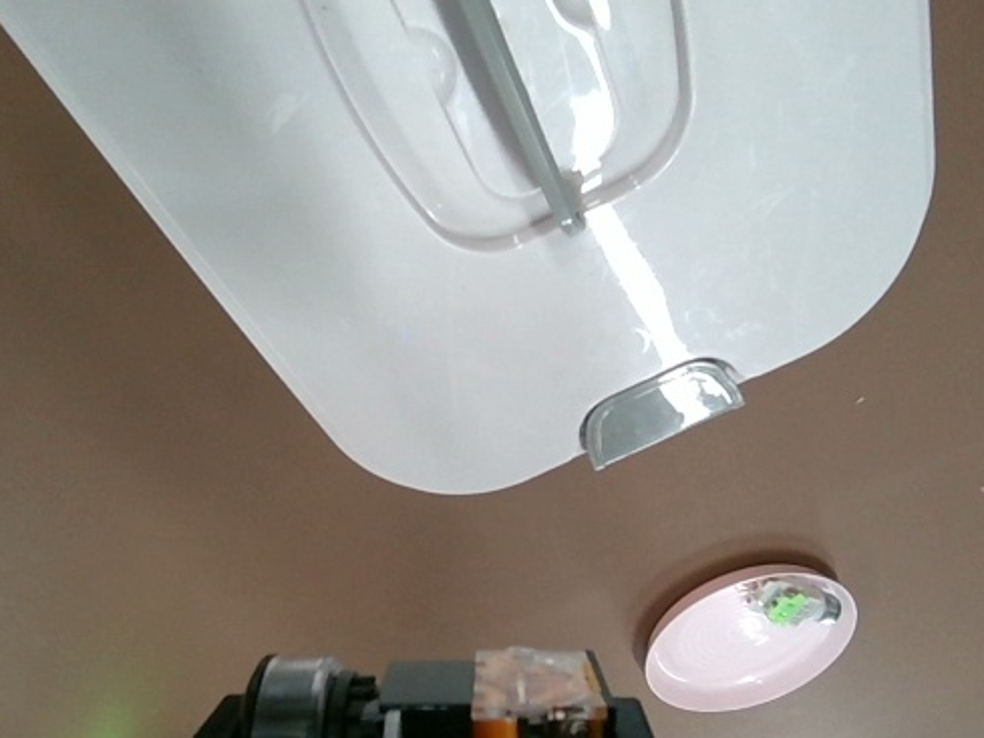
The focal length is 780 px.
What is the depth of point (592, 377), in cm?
29.5
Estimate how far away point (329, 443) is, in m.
0.484
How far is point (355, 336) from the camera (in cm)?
27.1
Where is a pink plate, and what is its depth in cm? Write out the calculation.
Location: (729, 652)
Opposite edges: (650, 686), (845, 589)
Apparent size = √((845 - 650)² + (686 - 589)²) = 218 px
True size ≈ 18.0 cm
Depth = focal length · true size / apparent size = 780 · 18.0 / 218 = 64.4 cm
